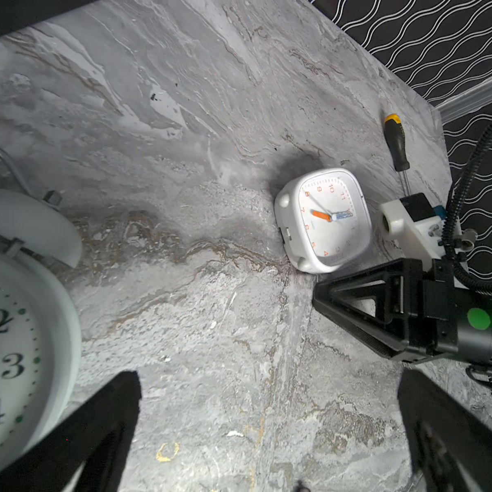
Lateral shift needed to align the end effector with the white alarm at [323, 219]?
[a] right 50 millimeters [b] left 50 millimeters
Answer: a
Along the direction of approach, how far does the white alarm at [323, 219] lie ahead of the tips?
[a] 376 millimeters [b] 182 millimeters [c] 262 millimeters [d] 127 millimeters
Answer: b
